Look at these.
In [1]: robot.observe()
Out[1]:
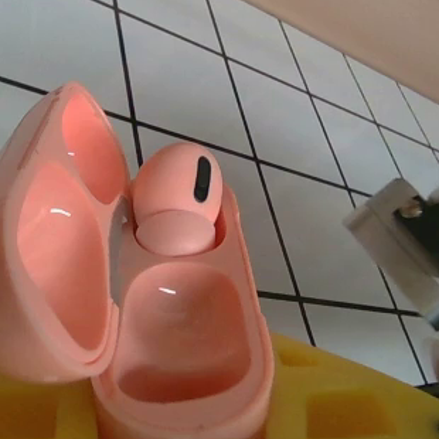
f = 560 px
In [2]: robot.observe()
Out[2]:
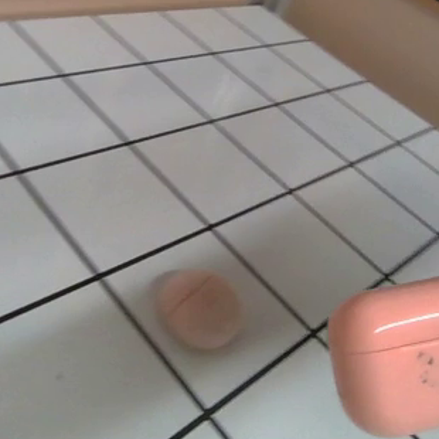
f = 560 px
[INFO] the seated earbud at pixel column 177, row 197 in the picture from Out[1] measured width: 14 mm
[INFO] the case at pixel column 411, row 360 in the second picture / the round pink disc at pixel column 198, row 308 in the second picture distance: 173 mm
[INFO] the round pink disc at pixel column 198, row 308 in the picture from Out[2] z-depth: 327 mm
